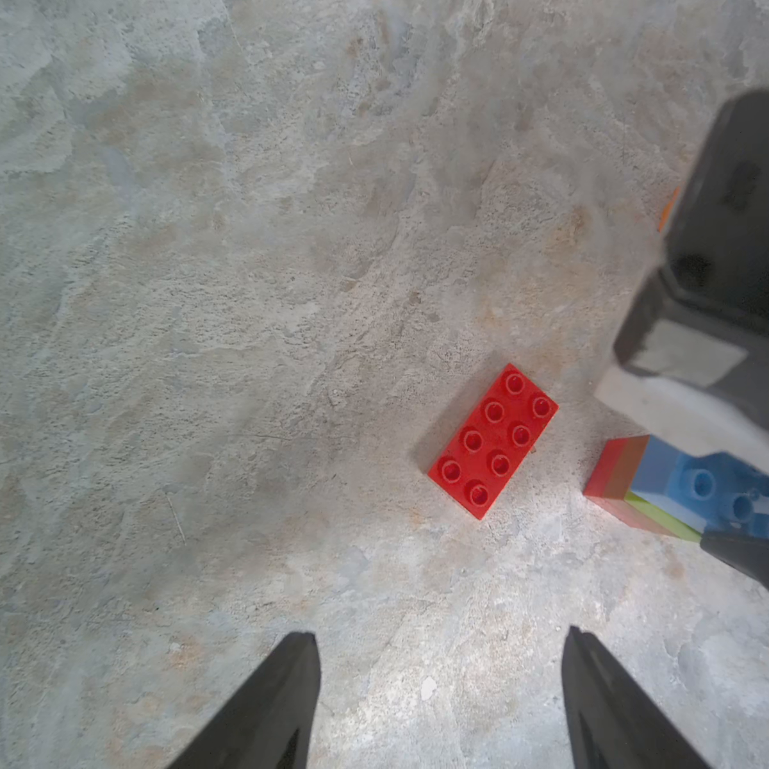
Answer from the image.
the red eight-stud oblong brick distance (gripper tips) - 10.4 cm
